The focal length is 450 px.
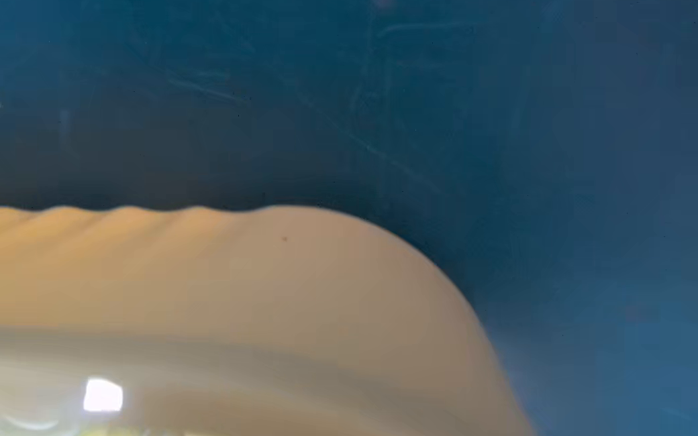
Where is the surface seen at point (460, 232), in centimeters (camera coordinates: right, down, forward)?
(2.1, 0.2, 9.5)

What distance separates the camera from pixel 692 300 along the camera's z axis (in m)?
0.098

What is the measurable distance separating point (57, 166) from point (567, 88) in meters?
0.105

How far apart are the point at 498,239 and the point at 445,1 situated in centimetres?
4.4

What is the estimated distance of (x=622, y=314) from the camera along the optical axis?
100mm

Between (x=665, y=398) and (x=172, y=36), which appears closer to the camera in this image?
(x=172, y=36)

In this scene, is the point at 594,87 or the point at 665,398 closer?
the point at 594,87

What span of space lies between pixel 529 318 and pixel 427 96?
0.048 m

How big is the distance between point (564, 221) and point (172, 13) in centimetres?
8.5

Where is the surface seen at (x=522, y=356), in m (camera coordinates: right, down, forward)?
(0.035, 0.027, 0.103)

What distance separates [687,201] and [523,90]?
0.118ft

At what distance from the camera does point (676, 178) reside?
9.1cm

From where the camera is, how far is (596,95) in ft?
0.282

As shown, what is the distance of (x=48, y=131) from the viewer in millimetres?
91

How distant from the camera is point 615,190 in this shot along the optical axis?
0.301ft

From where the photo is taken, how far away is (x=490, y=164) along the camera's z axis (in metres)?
0.090

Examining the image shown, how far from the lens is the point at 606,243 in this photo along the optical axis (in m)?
0.095

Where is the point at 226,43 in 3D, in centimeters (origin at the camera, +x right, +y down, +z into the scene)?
(-2.4, -3.2, 8.4)

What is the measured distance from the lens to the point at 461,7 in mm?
81

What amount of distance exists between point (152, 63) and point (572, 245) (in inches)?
3.54
